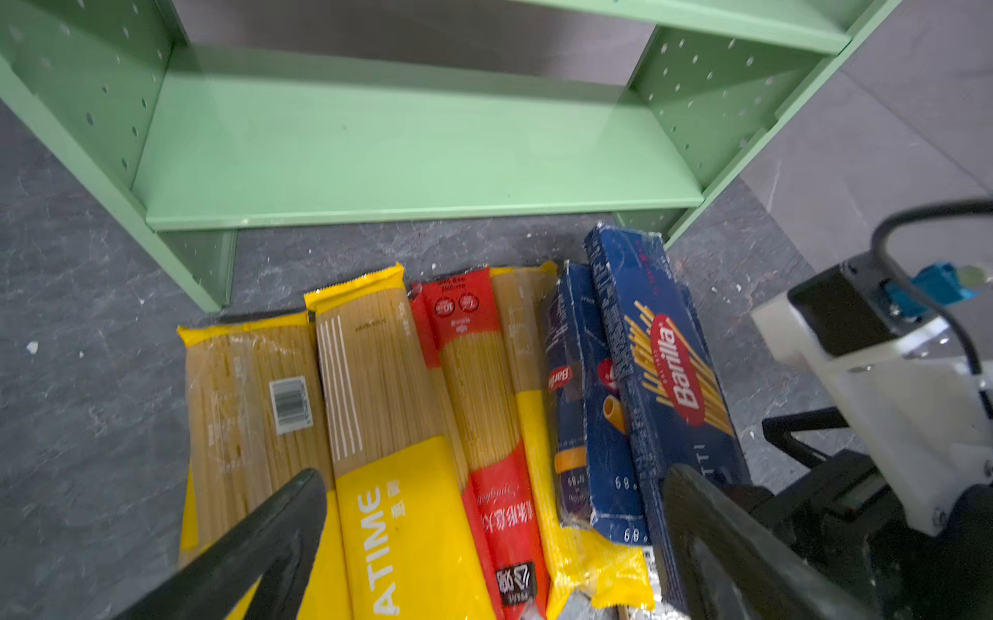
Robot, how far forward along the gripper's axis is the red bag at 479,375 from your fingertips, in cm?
about 19.2 centimeters
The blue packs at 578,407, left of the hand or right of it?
right
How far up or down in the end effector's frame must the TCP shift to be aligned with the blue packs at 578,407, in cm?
down: 10.9 centimeters
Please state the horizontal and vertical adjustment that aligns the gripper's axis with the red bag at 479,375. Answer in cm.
left: 1.5 centimeters / down: 11.5 centimeters
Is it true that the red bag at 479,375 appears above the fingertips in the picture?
yes
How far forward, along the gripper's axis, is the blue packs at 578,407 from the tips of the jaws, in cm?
about 14.6 centimeters
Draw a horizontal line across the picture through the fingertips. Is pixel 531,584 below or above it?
below
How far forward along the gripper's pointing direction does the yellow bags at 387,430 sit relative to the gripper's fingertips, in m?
about 0.129 meters
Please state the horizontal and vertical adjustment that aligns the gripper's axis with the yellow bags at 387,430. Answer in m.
left: 0.082 meters / down: 0.113 meters
